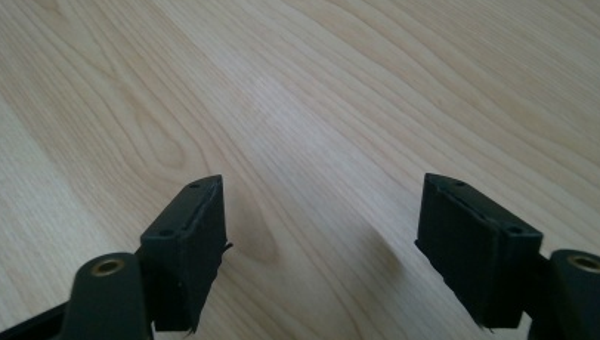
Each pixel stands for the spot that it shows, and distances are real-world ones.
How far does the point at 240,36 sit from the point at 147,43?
0.142 ft

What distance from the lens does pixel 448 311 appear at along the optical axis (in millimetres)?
109

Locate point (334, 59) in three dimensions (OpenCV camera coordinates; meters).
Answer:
(0.017, -0.053, 0.155)

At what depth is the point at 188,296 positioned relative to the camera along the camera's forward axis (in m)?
0.06

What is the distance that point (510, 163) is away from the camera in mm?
139

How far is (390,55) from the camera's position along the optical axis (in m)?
0.16

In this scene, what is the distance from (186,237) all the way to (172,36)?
125 mm

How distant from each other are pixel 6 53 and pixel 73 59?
28 millimetres

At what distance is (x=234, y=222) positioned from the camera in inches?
4.52

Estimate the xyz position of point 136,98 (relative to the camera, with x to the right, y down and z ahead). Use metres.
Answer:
(-0.069, -0.030, 0.134)

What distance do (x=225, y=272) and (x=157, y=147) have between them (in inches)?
2.21

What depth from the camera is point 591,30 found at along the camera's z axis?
18.5 cm

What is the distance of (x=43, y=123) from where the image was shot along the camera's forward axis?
0.12m

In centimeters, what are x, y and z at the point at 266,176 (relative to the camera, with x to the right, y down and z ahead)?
(-1.3, 0.3, 12.4)

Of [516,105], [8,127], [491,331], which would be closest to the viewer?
[491,331]

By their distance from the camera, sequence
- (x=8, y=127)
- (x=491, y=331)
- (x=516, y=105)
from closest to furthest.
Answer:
(x=491, y=331), (x=8, y=127), (x=516, y=105)

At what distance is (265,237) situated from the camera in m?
0.11

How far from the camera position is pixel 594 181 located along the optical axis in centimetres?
13.9

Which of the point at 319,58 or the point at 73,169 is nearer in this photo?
the point at 73,169

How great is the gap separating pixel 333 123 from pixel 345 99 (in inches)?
0.57

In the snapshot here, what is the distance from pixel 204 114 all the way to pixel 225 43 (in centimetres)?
4.2

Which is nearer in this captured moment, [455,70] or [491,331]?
[491,331]
